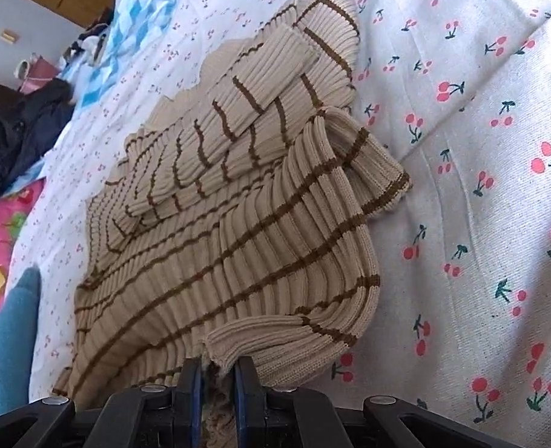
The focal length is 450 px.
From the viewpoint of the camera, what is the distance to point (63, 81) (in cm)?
133.4

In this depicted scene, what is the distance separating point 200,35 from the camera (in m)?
0.553

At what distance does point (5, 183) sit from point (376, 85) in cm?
100.4

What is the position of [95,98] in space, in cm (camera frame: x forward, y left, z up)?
(95.6, 40.4, 29.5)

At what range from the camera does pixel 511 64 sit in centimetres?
17.3

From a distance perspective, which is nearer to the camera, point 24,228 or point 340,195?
point 340,195

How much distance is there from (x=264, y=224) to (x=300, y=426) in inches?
6.72

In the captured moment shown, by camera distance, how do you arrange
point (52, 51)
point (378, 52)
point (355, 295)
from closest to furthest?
point (355, 295)
point (378, 52)
point (52, 51)

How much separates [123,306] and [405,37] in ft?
0.874

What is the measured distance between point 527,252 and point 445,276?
3.7 centimetres

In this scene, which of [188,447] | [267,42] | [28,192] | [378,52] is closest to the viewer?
[188,447]

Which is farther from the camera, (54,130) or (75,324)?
(54,130)

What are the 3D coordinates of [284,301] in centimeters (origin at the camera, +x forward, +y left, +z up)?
(23.3, -0.5, -4.0)

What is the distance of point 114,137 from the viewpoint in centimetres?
63.3

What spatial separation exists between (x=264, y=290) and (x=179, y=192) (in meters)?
0.151

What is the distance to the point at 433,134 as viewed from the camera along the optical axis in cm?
21.6

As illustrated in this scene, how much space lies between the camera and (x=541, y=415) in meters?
0.119

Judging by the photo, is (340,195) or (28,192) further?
(28,192)

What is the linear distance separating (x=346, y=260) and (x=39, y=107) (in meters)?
1.155

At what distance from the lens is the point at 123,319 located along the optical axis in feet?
0.992

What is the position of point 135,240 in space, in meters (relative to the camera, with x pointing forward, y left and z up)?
(0.410, 0.130, -0.015)

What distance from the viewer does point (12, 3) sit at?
1.984 metres

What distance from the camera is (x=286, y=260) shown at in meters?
0.235
